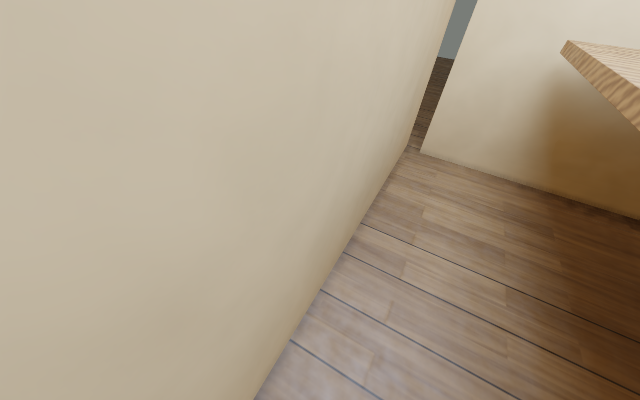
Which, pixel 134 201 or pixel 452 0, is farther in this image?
pixel 452 0

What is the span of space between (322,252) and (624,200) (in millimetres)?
1737

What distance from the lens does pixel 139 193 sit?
18.2 centimetres

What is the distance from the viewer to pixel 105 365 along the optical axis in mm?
212

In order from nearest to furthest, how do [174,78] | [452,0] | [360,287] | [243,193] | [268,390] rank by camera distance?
[174,78] → [243,193] → [268,390] → [360,287] → [452,0]

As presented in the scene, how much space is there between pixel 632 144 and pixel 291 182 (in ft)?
5.80

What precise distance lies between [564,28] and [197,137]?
1.64 m

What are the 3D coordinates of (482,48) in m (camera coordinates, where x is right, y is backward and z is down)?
(0.829, -1.273, -0.773)

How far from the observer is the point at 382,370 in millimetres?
748

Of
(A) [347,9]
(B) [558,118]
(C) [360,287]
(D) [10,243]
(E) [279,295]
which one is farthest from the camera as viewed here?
(B) [558,118]

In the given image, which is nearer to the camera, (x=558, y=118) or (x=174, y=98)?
(x=174, y=98)

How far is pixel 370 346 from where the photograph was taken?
31.31 inches

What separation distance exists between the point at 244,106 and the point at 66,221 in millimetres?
160

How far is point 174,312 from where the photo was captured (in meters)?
0.26

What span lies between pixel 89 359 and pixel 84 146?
0.17m

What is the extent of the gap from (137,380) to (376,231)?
1015 mm

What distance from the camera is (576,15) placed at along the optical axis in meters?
1.07

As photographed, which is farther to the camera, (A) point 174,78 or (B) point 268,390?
(B) point 268,390

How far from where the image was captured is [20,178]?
12.5 cm

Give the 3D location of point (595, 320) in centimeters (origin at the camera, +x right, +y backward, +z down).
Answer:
(100.7, -91.3, 44.1)

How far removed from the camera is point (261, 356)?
59.5cm

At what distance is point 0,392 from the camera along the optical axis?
0.15 metres

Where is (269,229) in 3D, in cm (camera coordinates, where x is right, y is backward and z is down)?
(-7.8, -38.6, 4.6)
